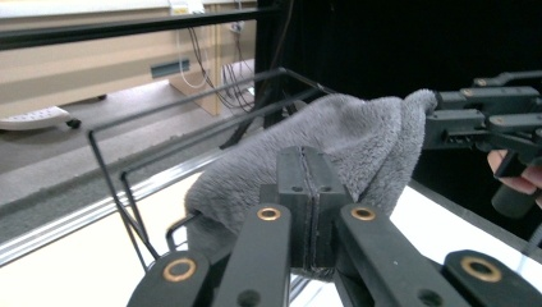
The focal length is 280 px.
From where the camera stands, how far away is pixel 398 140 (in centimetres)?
14.7

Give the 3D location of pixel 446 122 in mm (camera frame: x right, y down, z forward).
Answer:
(105, -18, 163)

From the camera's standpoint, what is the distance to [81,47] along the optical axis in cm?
108.9

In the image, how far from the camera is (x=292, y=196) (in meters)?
0.077

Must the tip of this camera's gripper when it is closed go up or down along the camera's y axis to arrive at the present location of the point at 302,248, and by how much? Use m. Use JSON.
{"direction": "down", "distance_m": 0.021}

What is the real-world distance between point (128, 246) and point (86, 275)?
0.061m

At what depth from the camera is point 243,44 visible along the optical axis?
161.6 centimetres

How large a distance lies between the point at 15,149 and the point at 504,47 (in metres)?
2.047

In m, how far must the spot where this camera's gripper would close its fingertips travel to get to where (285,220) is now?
0.049

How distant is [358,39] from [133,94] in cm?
142.9

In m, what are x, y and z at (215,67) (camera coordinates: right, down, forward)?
(-0.310, -0.489, 1.574)

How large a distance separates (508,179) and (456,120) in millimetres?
82

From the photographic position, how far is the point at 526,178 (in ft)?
0.629

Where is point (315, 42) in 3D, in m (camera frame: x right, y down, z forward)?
(0.231, -0.564, 1.413)

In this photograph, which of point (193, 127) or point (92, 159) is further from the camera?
point (193, 127)

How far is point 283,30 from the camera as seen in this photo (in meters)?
1.297

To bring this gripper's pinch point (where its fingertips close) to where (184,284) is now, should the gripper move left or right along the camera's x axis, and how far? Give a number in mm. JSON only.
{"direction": "left", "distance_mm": 26}

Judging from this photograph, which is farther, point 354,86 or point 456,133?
point 354,86

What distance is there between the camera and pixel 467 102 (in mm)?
185

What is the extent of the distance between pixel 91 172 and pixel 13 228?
0.338m

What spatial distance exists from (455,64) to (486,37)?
11.3 centimetres

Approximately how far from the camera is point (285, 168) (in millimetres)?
93

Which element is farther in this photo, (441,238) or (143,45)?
(143,45)

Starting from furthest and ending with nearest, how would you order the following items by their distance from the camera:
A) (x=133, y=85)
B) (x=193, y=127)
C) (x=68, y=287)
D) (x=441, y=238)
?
(x=193, y=127)
(x=133, y=85)
(x=441, y=238)
(x=68, y=287)

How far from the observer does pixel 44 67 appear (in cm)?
103.8

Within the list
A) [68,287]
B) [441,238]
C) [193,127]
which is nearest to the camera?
[68,287]

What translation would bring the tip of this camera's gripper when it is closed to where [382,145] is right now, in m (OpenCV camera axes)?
(0.048, -0.011, 0.030)
